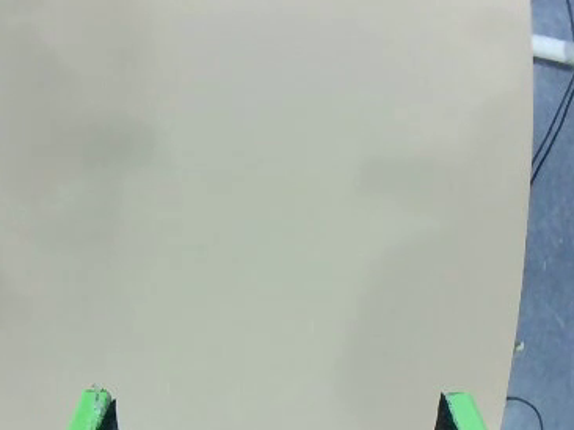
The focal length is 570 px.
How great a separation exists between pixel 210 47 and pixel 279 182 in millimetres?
120

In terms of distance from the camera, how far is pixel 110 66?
429 mm

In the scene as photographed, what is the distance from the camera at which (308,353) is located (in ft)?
1.328

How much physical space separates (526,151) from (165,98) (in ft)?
0.919

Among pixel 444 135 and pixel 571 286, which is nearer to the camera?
pixel 444 135

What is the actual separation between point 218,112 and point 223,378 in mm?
199

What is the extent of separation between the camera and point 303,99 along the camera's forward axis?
42.3 cm

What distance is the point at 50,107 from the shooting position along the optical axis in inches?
16.84

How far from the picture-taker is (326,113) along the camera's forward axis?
42.1 cm

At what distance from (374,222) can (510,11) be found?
8.35 inches

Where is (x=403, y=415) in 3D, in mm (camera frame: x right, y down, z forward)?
(88, 147, 399)

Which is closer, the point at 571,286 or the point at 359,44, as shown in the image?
the point at 359,44

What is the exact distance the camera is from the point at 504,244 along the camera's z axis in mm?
409

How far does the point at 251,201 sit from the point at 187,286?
7.8cm

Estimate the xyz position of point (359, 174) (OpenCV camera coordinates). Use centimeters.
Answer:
(5.4, -3.0, 41.6)

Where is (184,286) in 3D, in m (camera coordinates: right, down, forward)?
(-0.075, 0.052, 0.411)

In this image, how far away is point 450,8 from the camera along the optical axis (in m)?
0.428

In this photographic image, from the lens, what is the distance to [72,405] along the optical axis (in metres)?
0.404

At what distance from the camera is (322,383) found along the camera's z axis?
402 mm

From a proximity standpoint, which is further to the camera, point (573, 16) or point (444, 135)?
point (573, 16)

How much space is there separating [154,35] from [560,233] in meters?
1.177
